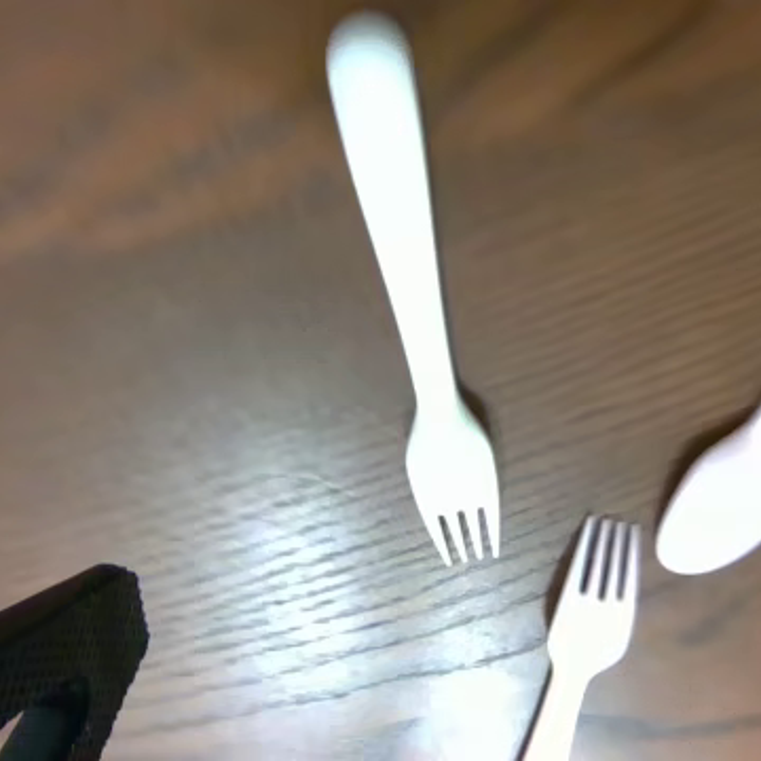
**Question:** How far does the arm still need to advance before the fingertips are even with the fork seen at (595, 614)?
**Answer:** Around 10.2 cm forward.

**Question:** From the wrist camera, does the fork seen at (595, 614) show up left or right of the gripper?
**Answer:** Going by the photo, right.

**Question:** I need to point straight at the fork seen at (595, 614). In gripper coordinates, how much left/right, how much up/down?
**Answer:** The gripper should go 4.4 cm right and 9.4 cm down.

